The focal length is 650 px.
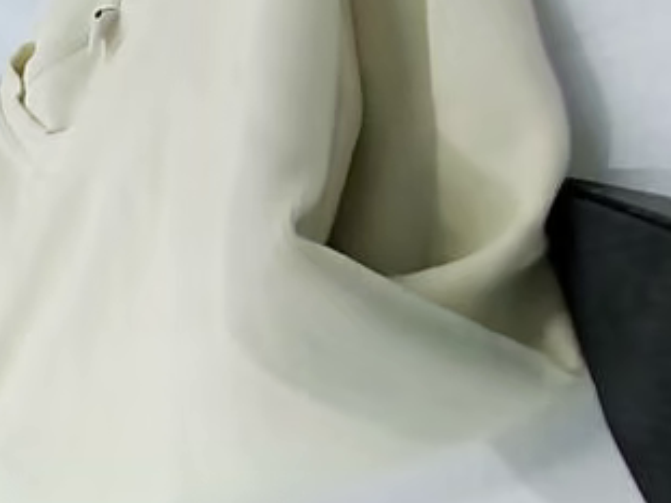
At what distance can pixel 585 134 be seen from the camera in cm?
8.6

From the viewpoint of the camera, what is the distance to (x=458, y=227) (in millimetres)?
90

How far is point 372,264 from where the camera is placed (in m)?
0.099

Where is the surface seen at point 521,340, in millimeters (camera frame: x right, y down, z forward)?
(24, 11, 86)

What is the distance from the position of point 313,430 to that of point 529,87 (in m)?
0.063

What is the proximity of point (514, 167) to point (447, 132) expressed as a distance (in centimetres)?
1.2

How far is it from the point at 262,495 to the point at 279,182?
6.7cm

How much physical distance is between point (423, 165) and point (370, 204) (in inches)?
0.44

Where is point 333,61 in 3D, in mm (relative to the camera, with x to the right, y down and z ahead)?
(0, -29, 98)

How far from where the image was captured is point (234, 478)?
0.425 feet

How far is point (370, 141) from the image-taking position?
0.331 ft

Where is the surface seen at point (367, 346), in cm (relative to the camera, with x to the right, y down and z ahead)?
(0.4, 1.3, 8.9)

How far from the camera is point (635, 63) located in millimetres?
92

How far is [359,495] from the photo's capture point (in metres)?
0.116

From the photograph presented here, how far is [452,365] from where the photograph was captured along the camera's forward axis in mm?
86

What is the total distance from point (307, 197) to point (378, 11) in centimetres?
3.4

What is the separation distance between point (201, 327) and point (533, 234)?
0.265 ft

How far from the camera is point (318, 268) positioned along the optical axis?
0.292ft
